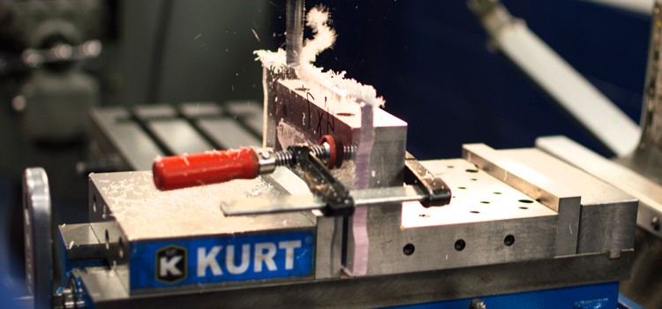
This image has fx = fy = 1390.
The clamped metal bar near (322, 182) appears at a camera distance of 103.0 cm.
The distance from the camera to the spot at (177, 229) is 100.9 cm.
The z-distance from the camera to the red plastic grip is 100.9 cm.
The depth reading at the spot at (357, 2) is 107.5 cm.
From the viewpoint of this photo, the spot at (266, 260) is 102.7 cm away.
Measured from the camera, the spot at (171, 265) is 99.8 cm away.
